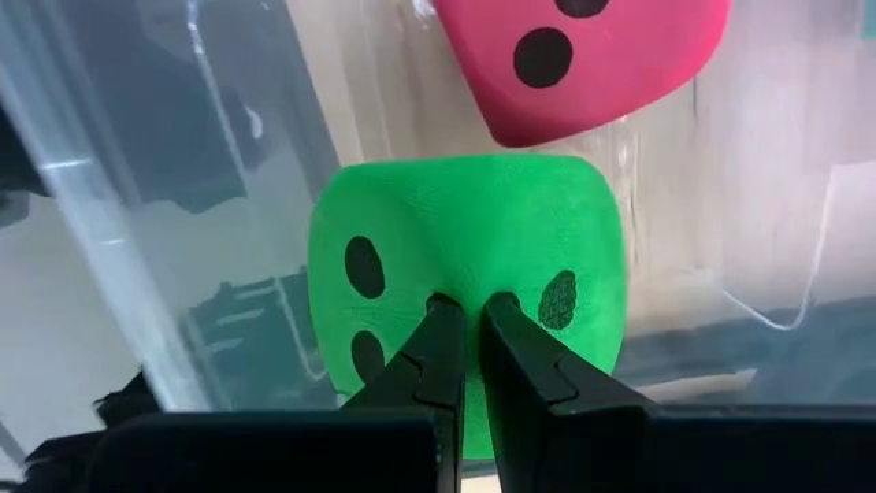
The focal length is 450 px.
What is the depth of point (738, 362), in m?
0.272
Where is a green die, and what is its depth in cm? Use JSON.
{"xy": [466, 280], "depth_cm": 10.2}
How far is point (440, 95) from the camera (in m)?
0.217
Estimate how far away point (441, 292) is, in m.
0.105
